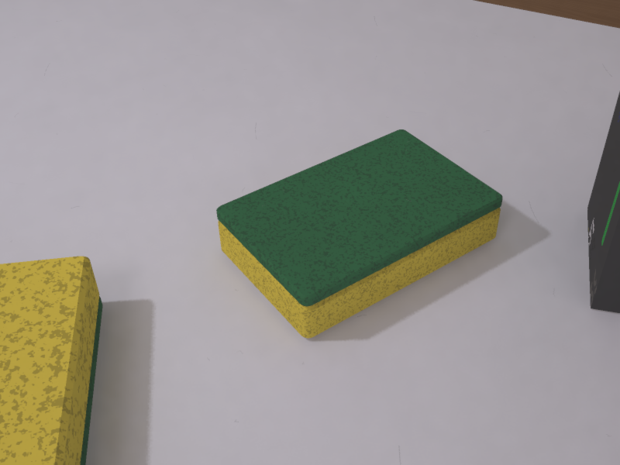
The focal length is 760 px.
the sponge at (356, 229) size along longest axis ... 4.4 in
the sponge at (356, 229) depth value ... 12.8 in
